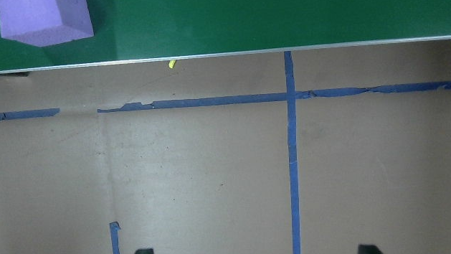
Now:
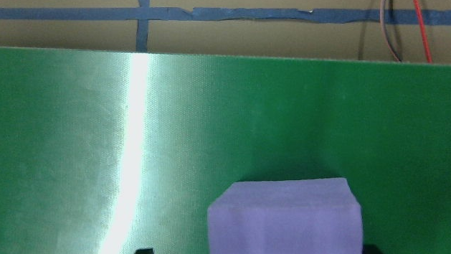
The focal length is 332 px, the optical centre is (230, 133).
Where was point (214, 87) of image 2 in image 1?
out of view
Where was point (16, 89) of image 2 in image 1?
out of view
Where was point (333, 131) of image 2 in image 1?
out of view
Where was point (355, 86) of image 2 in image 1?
out of view
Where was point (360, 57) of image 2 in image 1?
out of view
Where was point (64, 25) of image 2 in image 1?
out of view
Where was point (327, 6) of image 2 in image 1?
out of view
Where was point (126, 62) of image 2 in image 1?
out of view
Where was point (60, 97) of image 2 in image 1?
out of view
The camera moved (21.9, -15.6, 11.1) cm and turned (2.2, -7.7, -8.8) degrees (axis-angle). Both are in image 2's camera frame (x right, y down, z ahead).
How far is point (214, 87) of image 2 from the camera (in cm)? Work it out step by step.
Match in image 1: out of view, so can't triangulate
Depth ≈ 18.3 cm
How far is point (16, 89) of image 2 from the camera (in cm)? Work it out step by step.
Match in image 1: out of view, so can't triangulate
Depth ≈ 21.4 cm
